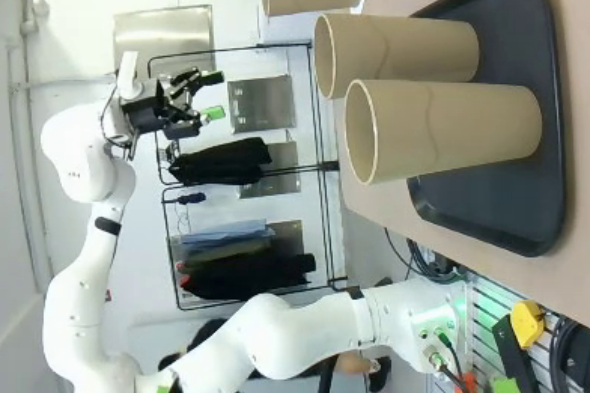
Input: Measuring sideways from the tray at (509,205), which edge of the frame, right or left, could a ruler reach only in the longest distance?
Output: left
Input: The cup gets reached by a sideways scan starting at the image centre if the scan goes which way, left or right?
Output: right
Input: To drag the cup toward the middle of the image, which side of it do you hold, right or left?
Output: left
